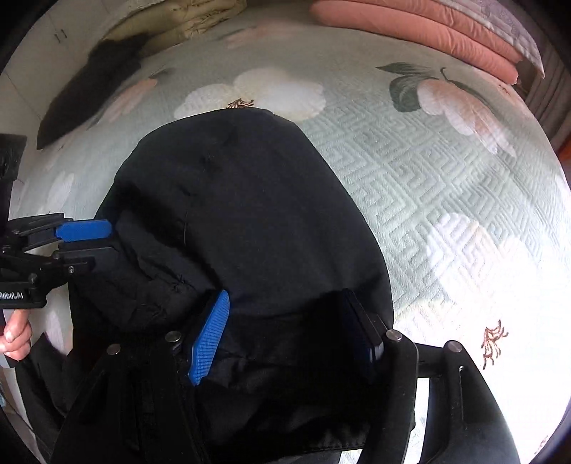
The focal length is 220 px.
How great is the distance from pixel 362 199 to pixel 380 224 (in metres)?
0.02

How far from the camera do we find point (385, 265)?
0.12 metres

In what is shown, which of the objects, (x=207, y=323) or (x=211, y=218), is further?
(x=211, y=218)

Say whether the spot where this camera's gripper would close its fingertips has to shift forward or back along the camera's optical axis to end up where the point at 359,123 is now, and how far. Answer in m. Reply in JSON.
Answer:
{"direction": "forward", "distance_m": 0.048}

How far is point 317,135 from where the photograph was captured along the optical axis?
174 millimetres

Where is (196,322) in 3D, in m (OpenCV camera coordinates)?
(-0.036, 0.036, 0.080)

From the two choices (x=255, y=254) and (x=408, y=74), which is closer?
(x=255, y=254)

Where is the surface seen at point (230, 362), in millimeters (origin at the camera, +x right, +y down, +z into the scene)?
(-30, 70, 102)

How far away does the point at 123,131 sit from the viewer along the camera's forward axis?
0.754 feet

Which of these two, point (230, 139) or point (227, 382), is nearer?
point (227, 382)

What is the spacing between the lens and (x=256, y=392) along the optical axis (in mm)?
92

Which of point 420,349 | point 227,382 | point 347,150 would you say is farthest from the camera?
point 347,150

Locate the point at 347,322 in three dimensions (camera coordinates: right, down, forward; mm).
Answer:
(29, 41, 94)

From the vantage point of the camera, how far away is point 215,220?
11.5 centimetres

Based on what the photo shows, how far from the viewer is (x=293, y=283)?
0.11 m

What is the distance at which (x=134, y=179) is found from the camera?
0.12m

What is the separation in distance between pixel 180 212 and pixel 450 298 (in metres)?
0.18

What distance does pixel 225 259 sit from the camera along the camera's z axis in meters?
0.11

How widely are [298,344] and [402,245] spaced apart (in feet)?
0.29

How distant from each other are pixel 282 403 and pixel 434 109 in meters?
0.32

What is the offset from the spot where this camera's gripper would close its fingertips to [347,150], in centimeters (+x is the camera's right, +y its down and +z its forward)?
(5.0, -10.6, 3.5)

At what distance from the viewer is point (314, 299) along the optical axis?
0.11 m

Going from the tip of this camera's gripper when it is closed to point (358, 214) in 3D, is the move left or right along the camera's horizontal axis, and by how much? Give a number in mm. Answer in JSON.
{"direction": "right", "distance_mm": 43}

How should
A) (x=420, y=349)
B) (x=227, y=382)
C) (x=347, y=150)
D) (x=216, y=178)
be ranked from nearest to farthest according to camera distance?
1. (x=420, y=349)
2. (x=227, y=382)
3. (x=216, y=178)
4. (x=347, y=150)

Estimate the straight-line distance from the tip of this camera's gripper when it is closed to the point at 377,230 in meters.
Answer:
0.07

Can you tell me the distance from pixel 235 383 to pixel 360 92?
0.944ft

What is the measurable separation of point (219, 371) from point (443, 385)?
107 millimetres
